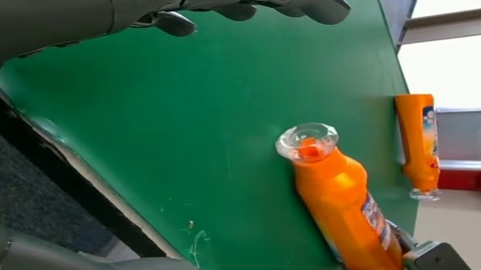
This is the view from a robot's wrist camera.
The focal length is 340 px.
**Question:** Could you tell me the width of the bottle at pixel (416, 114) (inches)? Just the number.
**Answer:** 2.1

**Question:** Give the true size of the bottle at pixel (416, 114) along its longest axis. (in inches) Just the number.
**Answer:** 7.1

